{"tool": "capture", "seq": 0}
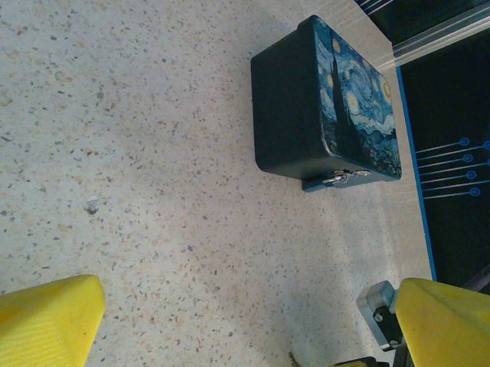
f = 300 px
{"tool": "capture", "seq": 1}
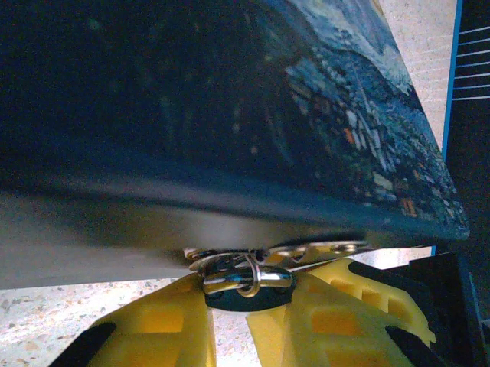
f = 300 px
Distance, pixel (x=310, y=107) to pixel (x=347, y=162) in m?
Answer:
0.014
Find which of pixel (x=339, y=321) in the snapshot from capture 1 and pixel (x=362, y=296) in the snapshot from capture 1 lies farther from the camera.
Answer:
pixel (x=362, y=296) in the snapshot from capture 1
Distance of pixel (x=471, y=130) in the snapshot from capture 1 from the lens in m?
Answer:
0.518
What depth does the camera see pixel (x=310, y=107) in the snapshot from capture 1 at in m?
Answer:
0.061
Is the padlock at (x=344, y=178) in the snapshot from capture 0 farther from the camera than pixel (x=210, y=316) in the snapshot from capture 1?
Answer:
yes
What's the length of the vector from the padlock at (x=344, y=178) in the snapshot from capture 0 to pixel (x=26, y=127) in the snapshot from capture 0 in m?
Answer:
0.266
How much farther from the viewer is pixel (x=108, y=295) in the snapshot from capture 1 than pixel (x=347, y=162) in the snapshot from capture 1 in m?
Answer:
0.081
